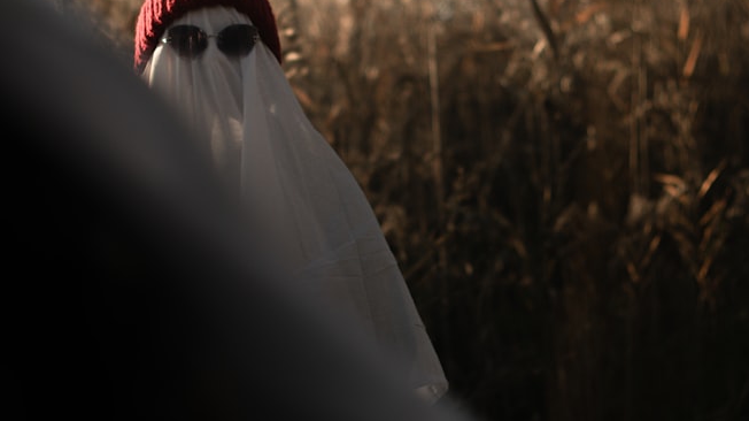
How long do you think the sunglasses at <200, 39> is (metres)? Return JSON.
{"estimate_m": 0.140}

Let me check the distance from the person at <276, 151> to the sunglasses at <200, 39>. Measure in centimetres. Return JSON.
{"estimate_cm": 22.4}

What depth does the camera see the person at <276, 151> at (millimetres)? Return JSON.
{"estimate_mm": 2479}

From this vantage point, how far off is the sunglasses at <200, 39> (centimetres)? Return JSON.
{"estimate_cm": 258.6}

